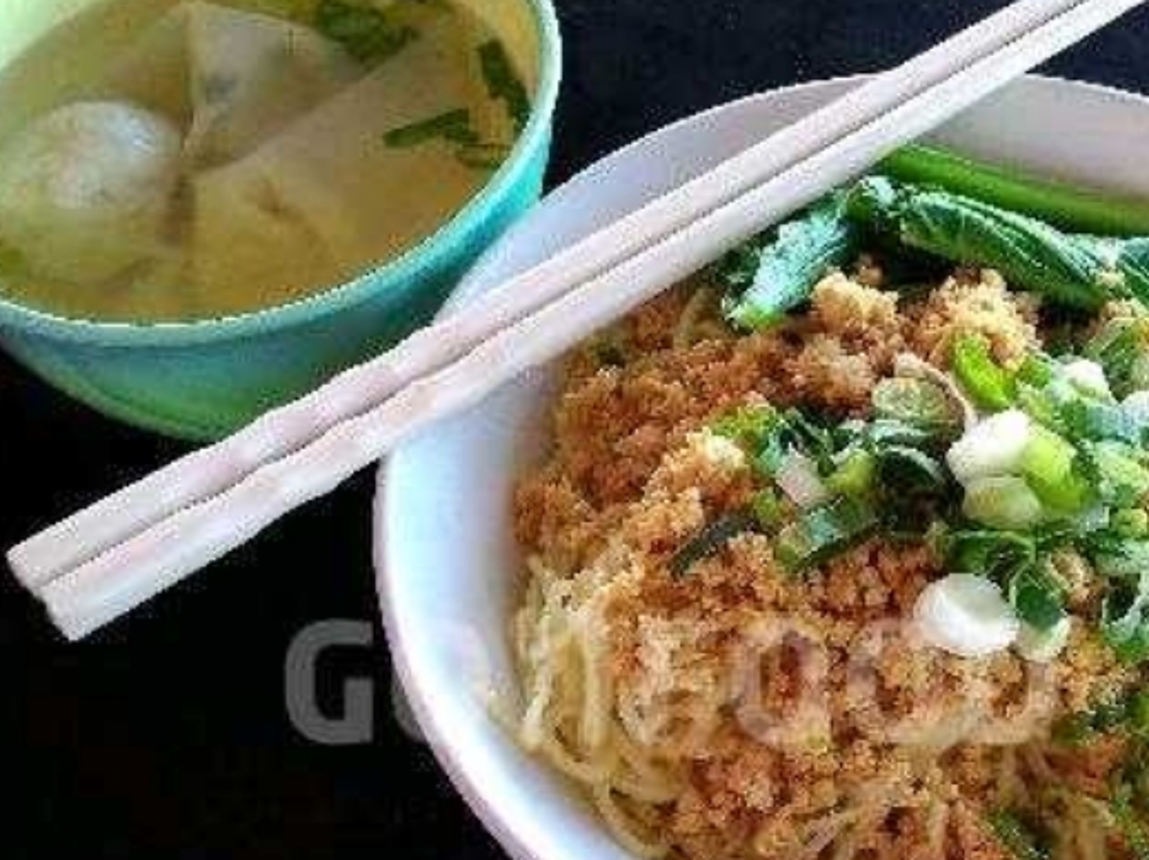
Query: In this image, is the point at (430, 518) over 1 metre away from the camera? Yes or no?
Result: No.
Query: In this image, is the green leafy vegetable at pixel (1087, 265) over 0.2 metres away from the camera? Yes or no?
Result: Yes.
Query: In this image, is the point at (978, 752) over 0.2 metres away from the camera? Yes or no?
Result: Yes.
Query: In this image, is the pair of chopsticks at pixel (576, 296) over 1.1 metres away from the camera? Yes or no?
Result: No.
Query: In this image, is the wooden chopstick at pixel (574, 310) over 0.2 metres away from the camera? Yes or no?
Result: Yes.
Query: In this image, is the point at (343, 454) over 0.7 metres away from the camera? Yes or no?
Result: No.
